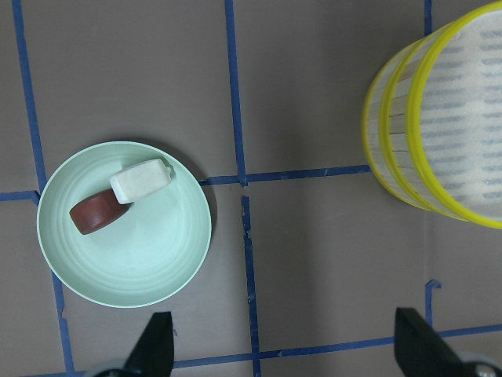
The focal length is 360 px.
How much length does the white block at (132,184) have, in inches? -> about 2.5in
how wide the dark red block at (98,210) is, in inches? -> about 1.5in
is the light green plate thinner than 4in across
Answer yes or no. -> no
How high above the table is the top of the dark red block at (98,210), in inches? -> about 1.7in
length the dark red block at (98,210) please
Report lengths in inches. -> about 2.1in
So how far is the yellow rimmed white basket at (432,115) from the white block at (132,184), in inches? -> about 12.8in
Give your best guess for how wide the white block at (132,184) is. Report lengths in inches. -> about 1.4in
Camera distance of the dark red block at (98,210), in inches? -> about 16.1in
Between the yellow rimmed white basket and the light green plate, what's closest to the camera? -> the yellow rimmed white basket
